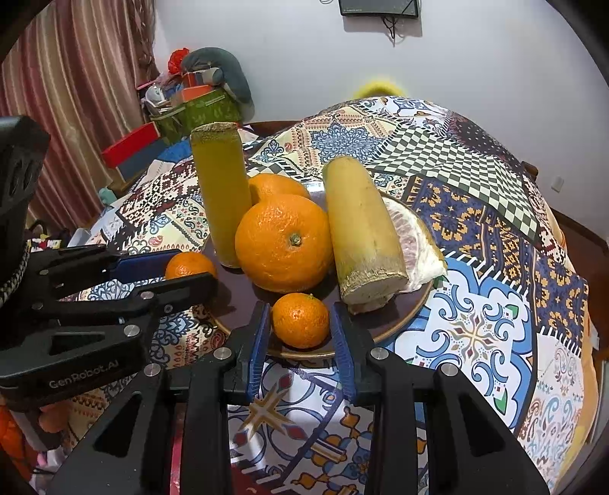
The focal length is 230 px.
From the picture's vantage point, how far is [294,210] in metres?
0.141

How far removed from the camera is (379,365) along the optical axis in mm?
71

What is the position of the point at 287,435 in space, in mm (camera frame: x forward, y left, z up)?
(101, 6, -100)

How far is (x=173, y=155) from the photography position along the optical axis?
2.649 ft

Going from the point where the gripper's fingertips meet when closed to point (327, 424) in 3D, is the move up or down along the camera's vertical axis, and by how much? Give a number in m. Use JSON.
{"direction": "down", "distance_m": 0.058}

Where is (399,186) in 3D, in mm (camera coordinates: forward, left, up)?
(245, -117, 76)

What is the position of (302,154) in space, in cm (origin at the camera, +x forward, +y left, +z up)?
(32.3, -0.6, 14.2)

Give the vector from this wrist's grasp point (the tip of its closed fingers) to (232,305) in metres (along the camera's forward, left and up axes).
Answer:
(0.033, 0.048, -0.002)

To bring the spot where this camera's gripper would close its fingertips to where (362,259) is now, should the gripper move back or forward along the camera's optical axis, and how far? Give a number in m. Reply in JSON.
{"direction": "back", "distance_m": 0.024}

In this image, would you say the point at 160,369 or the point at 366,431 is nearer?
the point at 160,369

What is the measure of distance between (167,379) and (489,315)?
0.193 meters

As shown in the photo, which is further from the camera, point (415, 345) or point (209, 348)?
point (209, 348)

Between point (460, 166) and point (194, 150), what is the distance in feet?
1.146

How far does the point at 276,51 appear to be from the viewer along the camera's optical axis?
41.30 inches

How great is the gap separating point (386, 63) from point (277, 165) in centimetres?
116.3

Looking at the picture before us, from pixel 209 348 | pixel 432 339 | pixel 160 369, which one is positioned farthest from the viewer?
pixel 209 348

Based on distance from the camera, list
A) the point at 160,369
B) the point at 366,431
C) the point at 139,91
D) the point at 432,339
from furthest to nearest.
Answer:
the point at 139,91, the point at 432,339, the point at 366,431, the point at 160,369

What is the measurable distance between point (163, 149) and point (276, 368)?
3.758ft

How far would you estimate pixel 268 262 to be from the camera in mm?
136

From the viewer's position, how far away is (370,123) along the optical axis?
1.257 ft

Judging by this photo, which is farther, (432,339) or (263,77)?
(263,77)

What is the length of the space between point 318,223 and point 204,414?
0.385ft

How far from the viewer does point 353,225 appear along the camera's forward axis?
0.119 metres

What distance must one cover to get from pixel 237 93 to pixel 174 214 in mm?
1493

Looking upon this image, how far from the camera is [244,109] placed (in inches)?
57.38

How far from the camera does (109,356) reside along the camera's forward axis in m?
0.056

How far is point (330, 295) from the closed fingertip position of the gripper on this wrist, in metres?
0.040
